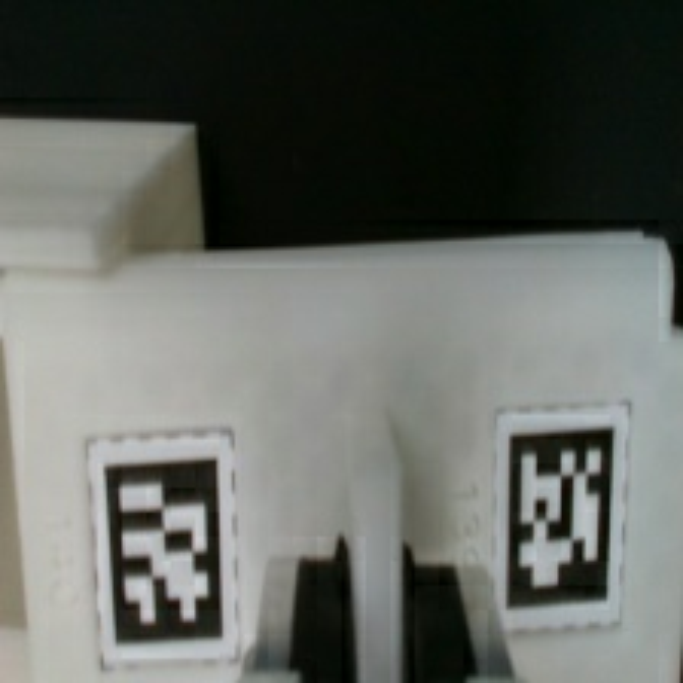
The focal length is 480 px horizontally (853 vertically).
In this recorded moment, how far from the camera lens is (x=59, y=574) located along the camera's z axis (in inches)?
3.12

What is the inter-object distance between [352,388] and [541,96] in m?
0.083

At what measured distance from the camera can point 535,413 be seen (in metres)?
0.081

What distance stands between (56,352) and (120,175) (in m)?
0.031

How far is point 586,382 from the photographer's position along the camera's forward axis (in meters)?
0.081

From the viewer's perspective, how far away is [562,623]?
0.085 meters

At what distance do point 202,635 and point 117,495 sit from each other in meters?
0.019

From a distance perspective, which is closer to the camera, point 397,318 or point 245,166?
point 397,318

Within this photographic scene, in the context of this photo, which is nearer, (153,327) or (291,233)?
(153,327)

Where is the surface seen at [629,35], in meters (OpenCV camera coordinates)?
(0.074, -0.044, 0.126)

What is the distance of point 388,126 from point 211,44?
4.8 cm

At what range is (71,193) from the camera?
91 millimetres

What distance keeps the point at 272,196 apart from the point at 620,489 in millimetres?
94

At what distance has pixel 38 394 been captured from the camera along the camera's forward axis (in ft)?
0.250

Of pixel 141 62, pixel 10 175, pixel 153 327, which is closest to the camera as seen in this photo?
pixel 153 327

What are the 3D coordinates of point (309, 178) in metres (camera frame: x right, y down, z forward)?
(-0.010, -0.025, 0.135)

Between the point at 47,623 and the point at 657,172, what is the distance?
0.509 ft

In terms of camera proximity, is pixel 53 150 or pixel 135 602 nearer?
pixel 135 602

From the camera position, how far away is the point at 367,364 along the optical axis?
3.08 inches

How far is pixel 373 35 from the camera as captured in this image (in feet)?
0.415

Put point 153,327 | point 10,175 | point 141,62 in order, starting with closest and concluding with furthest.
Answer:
point 153,327 → point 10,175 → point 141,62

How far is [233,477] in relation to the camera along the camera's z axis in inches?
3.12

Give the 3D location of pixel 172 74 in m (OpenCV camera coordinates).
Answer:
(-0.046, -0.039, 0.129)
